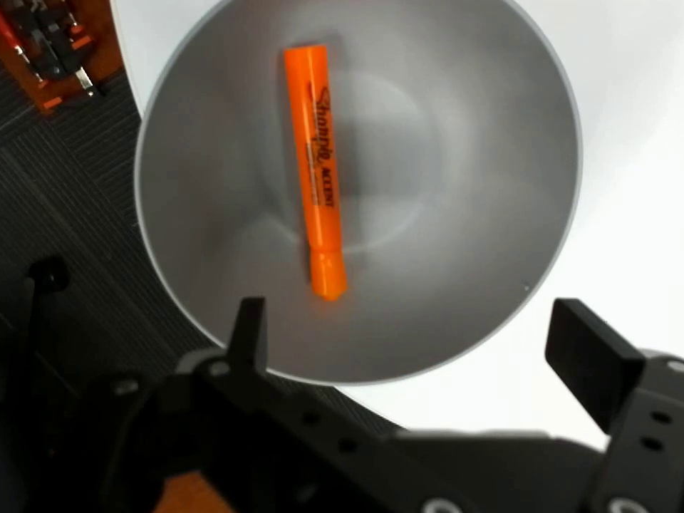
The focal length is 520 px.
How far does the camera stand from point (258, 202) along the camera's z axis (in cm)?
25.0

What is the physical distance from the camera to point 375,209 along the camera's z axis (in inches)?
10.37

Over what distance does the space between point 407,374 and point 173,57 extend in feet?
0.508

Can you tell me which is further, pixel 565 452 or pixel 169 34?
pixel 169 34

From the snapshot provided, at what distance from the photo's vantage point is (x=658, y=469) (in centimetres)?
8.1

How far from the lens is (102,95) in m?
0.941

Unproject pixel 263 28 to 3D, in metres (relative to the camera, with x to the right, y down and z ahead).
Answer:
(-0.031, -0.089, 0.202)

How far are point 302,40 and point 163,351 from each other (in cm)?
105.6

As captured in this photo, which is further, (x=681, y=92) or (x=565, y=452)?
(x=681, y=92)

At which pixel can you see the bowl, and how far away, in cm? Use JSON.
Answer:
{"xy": [481, 234], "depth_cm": 24.9}

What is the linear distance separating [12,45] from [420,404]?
3.091 ft

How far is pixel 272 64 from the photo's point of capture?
0.225 meters

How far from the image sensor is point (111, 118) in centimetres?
95.8

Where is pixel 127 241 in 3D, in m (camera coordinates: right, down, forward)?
(-0.441, -0.030, 1.050)

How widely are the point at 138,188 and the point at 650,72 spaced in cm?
24.0

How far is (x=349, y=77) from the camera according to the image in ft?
0.788

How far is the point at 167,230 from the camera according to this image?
0.683 feet

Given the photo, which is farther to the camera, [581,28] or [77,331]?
[77,331]
